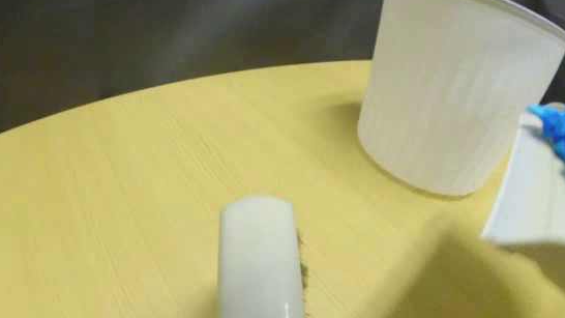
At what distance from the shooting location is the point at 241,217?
14.9 centimetres

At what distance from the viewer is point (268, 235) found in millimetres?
141

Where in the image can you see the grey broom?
[260, 305]

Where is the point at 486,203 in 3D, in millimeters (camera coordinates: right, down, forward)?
(260, 52, 360)

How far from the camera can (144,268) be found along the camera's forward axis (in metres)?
0.23

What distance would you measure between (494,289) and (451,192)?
0.13 metres

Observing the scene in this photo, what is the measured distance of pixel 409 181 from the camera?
13.90 inches

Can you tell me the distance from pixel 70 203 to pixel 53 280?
0.306 ft

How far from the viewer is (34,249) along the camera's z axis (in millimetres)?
223

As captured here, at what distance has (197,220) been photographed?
277 millimetres

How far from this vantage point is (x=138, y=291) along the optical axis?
0.695 feet

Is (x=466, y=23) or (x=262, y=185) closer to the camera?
(x=466, y=23)

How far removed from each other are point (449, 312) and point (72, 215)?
356 millimetres

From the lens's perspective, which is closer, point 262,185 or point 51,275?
point 51,275

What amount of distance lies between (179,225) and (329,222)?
0.14 meters

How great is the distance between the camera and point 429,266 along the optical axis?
0.891 ft

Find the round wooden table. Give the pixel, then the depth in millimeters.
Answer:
(64, 253), 226 millimeters

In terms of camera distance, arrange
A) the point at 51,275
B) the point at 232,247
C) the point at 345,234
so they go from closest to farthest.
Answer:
the point at 232,247, the point at 51,275, the point at 345,234

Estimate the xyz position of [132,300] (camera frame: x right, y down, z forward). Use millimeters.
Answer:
(-111, 116, 205)

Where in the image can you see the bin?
(451, 97)
